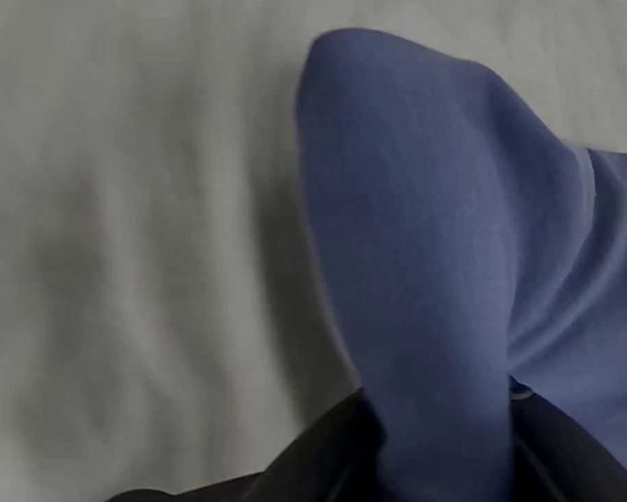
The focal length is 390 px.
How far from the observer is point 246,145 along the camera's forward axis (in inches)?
4.39

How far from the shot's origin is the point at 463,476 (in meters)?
0.068

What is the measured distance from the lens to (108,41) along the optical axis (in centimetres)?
10.1

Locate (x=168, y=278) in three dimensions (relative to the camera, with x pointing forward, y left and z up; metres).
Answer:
(0.103, 0.039, -0.008)

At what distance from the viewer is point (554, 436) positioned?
0.063 m

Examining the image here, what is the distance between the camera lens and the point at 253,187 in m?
0.111

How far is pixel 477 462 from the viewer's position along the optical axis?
68mm

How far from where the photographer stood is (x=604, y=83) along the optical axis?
0.177 m

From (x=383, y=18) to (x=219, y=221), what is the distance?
0.313 feet

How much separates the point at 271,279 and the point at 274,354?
2.0 cm

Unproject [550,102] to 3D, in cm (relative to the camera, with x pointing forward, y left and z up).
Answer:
(15.4, -11.1, 7.1)

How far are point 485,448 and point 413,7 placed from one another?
15.4 centimetres

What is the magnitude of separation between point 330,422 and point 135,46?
4.47 inches

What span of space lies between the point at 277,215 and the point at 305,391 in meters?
0.050

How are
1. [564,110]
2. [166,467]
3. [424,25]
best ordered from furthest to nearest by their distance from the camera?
1. [564,110]
2. [424,25]
3. [166,467]

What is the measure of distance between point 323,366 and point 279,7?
0.377ft

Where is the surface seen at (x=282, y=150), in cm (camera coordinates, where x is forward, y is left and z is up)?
(11.4, 1.0, 2.9)

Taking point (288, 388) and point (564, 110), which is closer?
point (288, 388)

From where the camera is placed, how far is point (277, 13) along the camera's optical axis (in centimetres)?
11.7

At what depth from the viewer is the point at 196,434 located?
10.0 centimetres

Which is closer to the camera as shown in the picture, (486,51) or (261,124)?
(261,124)

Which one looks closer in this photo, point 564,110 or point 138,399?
point 138,399

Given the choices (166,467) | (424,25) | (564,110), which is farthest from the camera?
(564,110)
